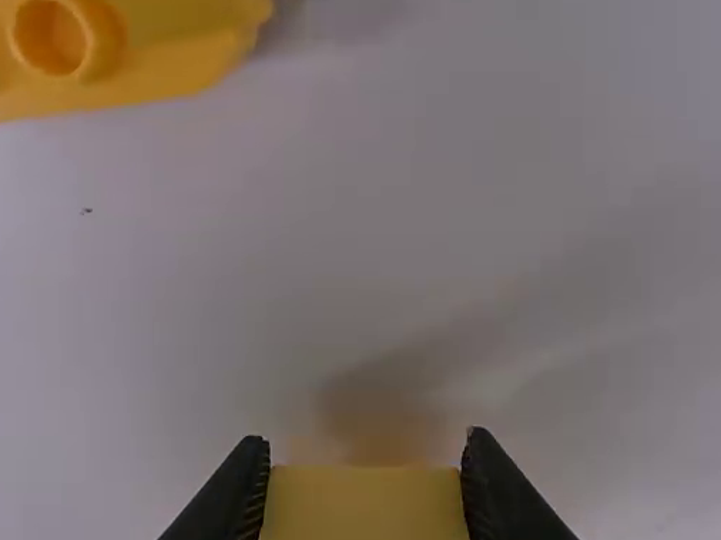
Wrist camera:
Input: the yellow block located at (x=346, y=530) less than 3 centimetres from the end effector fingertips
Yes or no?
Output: Yes.
